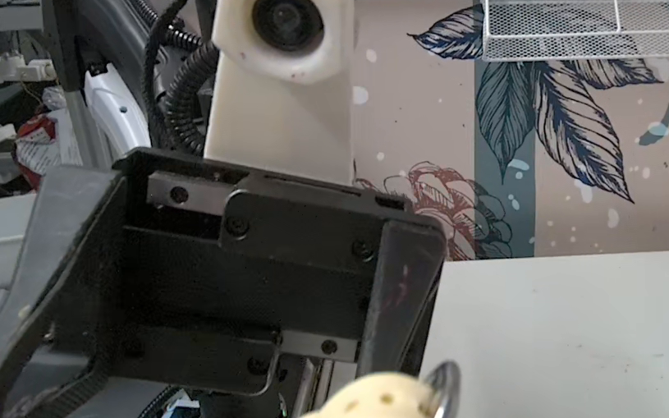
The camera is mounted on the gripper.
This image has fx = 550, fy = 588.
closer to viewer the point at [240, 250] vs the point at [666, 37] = the point at [240, 250]
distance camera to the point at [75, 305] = 6.5in
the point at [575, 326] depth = 22.8in
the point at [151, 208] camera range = 8.1in
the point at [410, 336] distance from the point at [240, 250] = 2.6in
